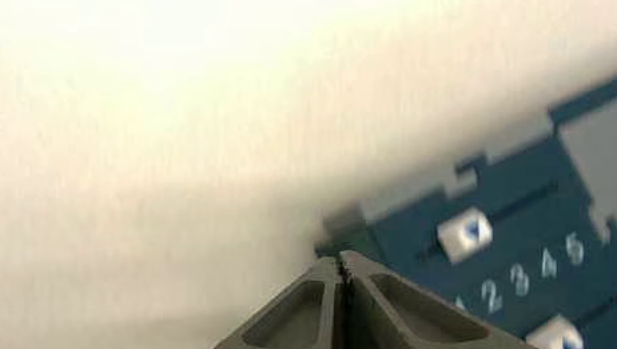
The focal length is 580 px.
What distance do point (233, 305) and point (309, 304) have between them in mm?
207

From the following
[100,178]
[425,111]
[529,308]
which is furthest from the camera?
[425,111]

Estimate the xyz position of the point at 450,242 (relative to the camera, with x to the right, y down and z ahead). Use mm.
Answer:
(58, 28, 236)

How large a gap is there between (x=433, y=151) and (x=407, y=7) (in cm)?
9.2

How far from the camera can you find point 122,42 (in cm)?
32.2

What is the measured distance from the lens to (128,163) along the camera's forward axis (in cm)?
31.0

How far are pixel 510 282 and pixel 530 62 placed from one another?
0.18 meters

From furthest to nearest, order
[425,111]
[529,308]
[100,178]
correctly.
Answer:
[425,111]
[100,178]
[529,308]

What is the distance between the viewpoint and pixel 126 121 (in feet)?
1.03

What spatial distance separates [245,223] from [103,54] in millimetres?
122

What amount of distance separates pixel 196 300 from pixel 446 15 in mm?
227

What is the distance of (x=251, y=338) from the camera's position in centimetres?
9.1

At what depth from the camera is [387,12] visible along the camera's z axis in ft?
1.16

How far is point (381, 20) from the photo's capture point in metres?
0.35

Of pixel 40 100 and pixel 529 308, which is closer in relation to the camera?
pixel 529 308

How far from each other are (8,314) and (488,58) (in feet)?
1.01

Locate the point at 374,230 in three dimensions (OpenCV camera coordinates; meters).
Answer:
(0.027, 0.023, 0.237)

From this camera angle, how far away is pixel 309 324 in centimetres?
9.9

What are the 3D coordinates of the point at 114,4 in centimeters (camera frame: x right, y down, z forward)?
(-11.0, -9.6, 32.5)

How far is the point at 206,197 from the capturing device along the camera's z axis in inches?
12.34

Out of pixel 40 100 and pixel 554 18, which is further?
pixel 554 18

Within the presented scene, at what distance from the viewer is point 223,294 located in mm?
305

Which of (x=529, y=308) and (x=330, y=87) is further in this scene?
(x=330, y=87)
